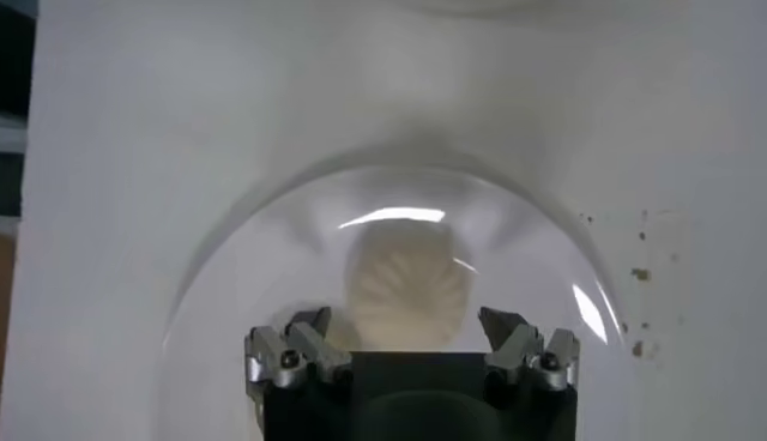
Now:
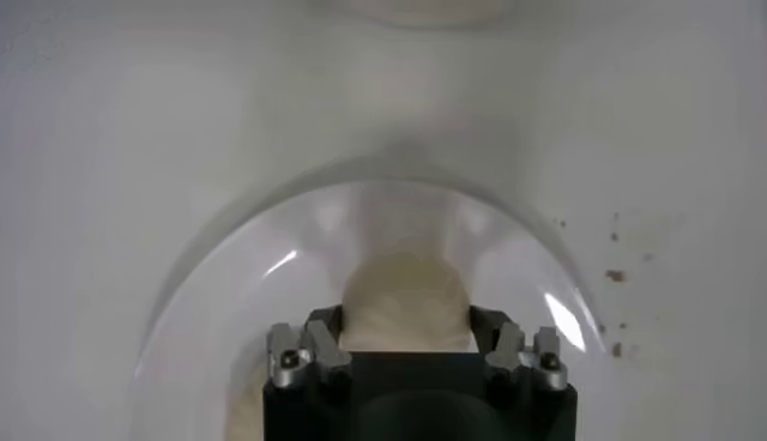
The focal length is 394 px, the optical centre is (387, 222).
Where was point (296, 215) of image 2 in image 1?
[310, 197]
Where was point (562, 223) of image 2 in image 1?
[589, 218]
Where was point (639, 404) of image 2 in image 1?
[658, 407]
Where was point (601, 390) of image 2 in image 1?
[620, 391]
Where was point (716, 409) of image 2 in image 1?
out of view
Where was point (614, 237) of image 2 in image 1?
[642, 236]
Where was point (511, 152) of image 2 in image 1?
[538, 139]
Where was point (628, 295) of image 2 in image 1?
[653, 294]
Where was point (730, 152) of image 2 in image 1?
out of view
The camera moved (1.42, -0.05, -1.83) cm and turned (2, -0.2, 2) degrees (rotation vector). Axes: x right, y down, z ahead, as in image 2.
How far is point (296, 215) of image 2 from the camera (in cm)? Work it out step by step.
In image 1: (310, 197)
Lens distortion: small
With the camera's turn undone = (310, 197) rotated by (-2, 0.2, -2) degrees = (311, 213)
Parallax in x = 311 − 296 = 15 px
Pixels from centre = 311 − 387 = -76 px
Depth = (focal length × move right − pixels from centre × move ahead) ÷ parallax = (394 × 1.42 − (-76) × (-1.83)) ÷ 15 = (559.48 − 139.08) ÷ 15 = 420.4 ÷ 15 = 28.0 cm
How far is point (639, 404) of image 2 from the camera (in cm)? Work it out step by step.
In image 1: (658, 407)
Lens distortion: small
With the camera's turn undone = (658, 407) rotated by (-2, 0.2, -2) degrees = (671, 415)
Parallax in x = 671 − 639 = 32 px
Pixels from centre = 671 − 387 = 284 px
Depth = (focal length × move right − pixels from centre × move ahead) ÷ parallax = (394 × 1.42 − 284 × (-1.83)) ÷ 32 = (559.48 − (-519.72)) ÷ 32 = 1079.2 ÷ 32 = 33.7 cm
